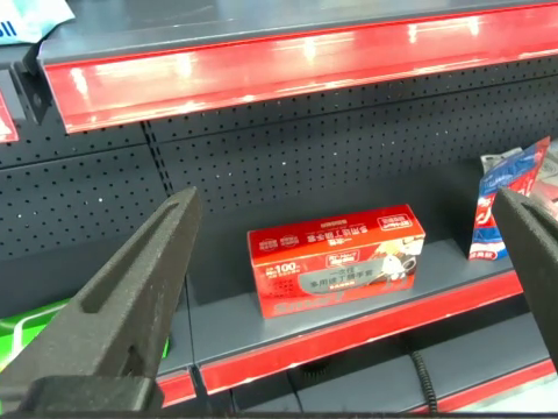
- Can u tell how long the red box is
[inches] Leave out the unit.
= 9.2
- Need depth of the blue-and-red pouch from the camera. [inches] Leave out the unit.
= 22.5
